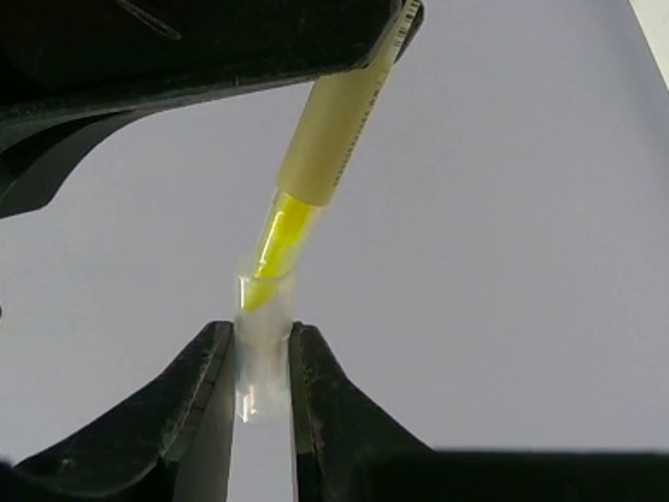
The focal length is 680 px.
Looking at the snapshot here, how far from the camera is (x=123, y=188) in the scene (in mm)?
638

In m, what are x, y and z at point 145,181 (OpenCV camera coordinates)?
(-0.184, -0.067, 0.645)

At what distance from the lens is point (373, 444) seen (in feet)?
0.270

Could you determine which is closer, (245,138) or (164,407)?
(164,407)

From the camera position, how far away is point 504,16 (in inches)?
26.07

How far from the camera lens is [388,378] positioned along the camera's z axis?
0.626 m

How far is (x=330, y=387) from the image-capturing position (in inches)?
4.12

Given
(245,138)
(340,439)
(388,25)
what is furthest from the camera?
(245,138)

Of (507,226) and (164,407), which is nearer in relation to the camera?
(164,407)

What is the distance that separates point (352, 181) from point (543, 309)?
21.2 cm

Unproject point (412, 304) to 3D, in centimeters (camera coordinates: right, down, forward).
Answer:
(7.2, 5.0, 63.3)

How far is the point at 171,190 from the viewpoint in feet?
2.120

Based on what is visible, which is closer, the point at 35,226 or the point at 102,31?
the point at 102,31

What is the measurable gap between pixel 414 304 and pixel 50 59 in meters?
0.535

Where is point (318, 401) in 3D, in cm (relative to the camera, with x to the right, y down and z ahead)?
(-0.2, 2.2, 9.8)

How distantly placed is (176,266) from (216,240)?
0.045 metres

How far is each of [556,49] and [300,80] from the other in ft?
1.998

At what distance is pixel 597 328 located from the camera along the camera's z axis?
0.621m

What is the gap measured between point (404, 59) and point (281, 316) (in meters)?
0.567

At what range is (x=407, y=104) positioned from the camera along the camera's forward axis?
65.7 cm

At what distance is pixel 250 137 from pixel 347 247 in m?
0.142

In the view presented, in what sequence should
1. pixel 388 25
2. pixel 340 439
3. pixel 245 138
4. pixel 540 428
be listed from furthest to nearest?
pixel 245 138
pixel 540 428
pixel 388 25
pixel 340 439

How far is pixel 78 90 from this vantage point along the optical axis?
120 millimetres
